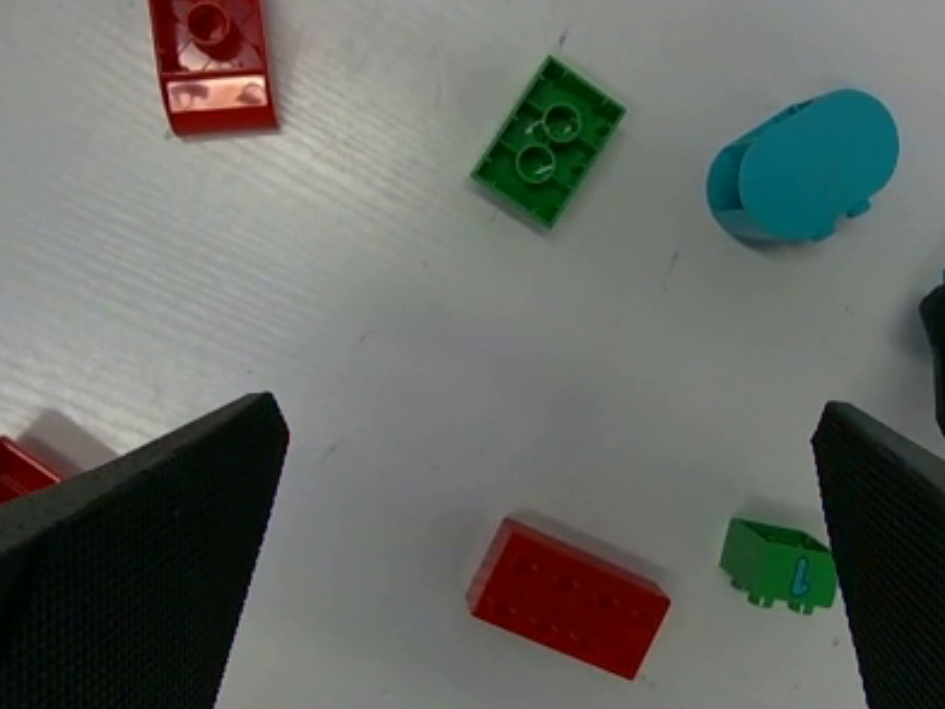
**If I drag the red sloped brick at (206,32) straight away from the small green brick at (779,565), which way does it move in the image, right or left?
(A) left
(B) right**
(A) left

**To increase the gap between the green square brick at (548,143) and the small green brick at (779,565) by moving only the green square brick at (548,143), do I sweep it left or right in the image?
(A) left
(B) right**
(A) left

**Counting the green square brick at (548,143) and the red sloped brick at (206,32), how many lie further left in the image than the red sloped brick at (206,32): none or one?
(A) one
(B) none**
(B) none

